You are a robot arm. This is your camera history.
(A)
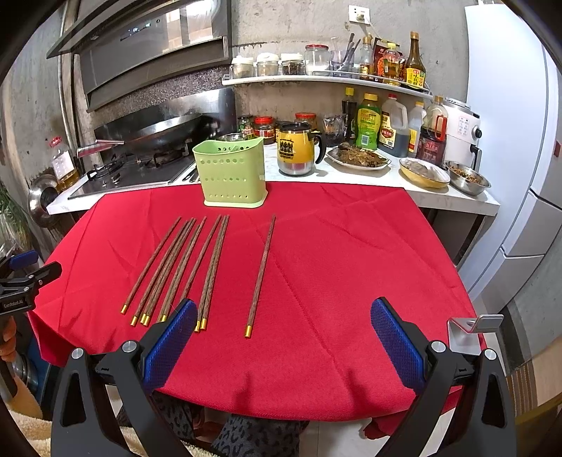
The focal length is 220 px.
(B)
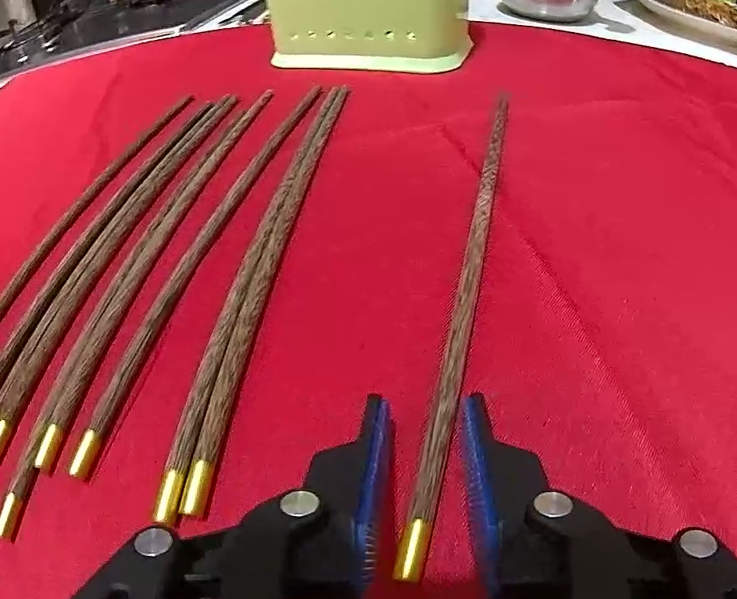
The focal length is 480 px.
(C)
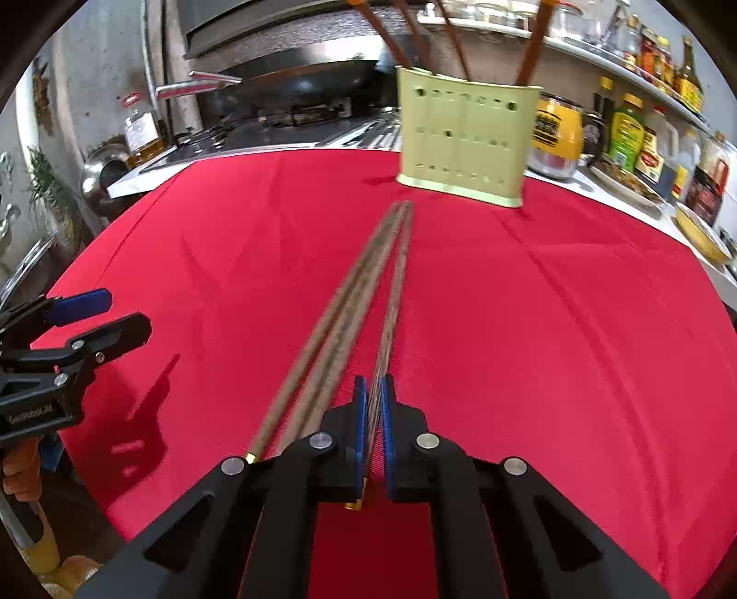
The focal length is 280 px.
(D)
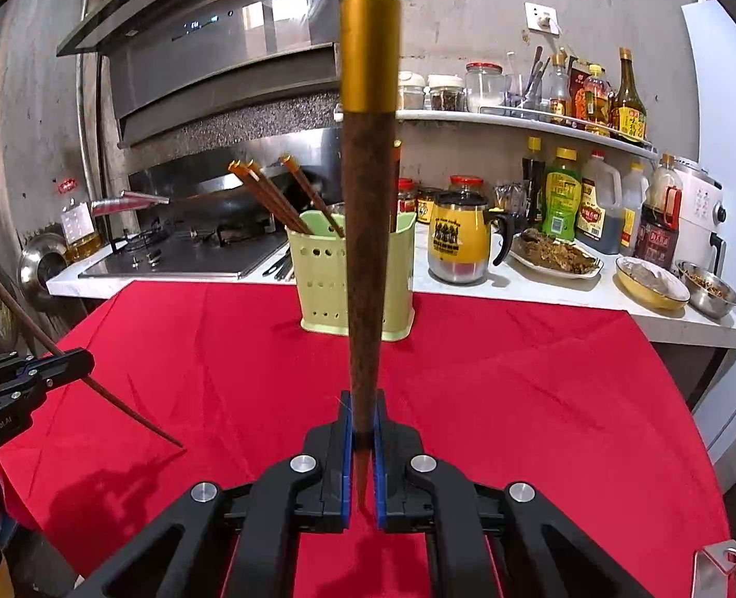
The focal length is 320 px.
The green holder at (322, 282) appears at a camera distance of 0.365 metres.
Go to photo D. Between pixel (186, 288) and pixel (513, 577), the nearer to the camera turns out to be pixel (513, 577).
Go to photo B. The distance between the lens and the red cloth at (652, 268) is 0.160 metres.
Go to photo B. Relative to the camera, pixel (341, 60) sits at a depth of 0.300 metres.
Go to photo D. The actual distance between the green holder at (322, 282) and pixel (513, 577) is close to 0.344 metres.
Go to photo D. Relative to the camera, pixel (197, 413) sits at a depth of 0.279 metres.
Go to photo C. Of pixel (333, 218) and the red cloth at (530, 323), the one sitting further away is pixel (333, 218).
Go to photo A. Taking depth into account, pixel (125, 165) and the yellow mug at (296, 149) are 0.847 metres apart.
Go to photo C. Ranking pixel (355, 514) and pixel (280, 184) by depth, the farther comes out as pixel (280, 184).
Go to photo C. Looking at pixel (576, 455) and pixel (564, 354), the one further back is pixel (564, 354).
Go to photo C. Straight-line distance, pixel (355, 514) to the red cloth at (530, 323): 0.145 metres.
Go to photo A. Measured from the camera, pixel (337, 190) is 0.504 metres away.
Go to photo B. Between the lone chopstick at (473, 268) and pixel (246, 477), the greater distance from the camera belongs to the lone chopstick at (473, 268).
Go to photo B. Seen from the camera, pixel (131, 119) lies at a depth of 0.295 metres.
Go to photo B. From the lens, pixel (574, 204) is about 0.187 metres away.
